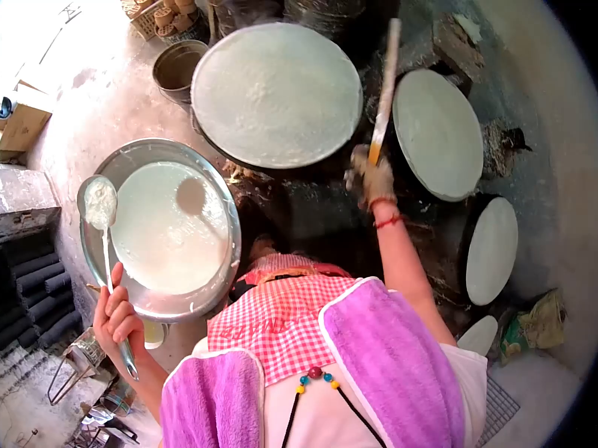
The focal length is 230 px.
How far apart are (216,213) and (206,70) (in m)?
0.424

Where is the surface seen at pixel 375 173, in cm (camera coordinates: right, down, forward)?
(14.9, -9.5, 41.9)

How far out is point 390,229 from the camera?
0.399 m

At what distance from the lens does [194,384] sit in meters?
0.171

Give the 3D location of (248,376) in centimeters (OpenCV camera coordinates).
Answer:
(-4.4, 14.9, 18.3)

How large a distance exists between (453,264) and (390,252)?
48.4cm

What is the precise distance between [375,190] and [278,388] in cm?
35.8

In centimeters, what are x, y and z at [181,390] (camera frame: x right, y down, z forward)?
(-11.4, 17.4, 16.7)

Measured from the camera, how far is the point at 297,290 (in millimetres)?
322

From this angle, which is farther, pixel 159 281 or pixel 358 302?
pixel 159 281

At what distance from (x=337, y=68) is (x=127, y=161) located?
0.676m

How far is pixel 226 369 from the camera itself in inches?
7.58

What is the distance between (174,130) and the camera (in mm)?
1139

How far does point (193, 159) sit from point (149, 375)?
1.714 ft

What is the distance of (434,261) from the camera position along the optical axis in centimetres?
77.3

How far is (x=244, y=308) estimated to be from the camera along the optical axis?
0.987ft

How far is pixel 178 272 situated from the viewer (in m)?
0.676

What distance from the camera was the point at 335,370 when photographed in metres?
0.196

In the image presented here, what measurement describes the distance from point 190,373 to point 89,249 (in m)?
0.659
